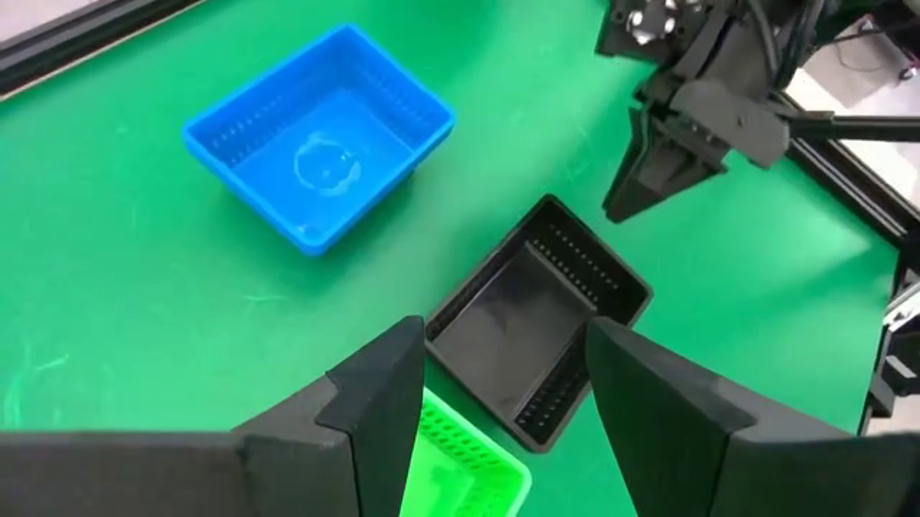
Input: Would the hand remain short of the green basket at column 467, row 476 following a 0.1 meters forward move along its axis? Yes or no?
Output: yes
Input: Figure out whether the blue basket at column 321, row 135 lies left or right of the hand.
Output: left
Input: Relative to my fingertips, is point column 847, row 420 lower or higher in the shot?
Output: lower
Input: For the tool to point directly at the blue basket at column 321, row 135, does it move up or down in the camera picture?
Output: up
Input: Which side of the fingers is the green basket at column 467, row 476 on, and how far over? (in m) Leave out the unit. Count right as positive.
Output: -0.008
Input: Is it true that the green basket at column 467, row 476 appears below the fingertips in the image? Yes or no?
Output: yes
